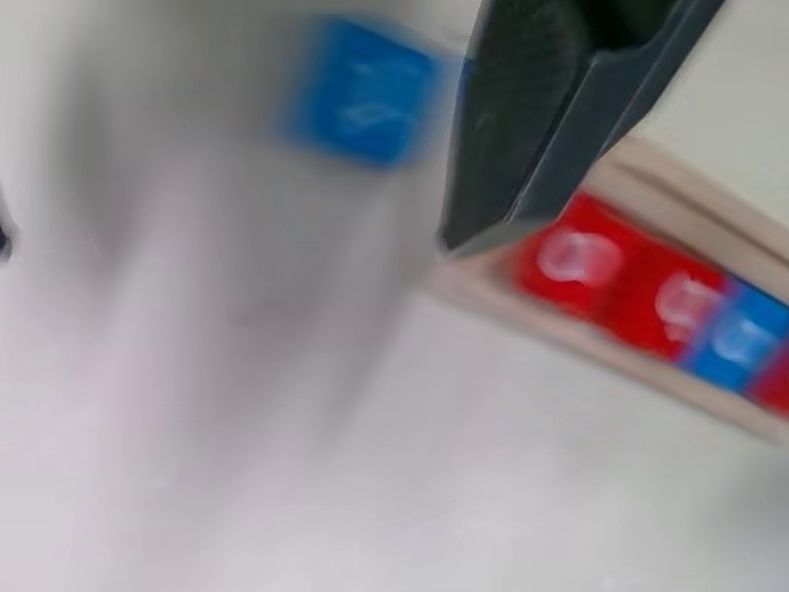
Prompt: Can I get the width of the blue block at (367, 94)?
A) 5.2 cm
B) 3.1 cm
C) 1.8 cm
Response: B)

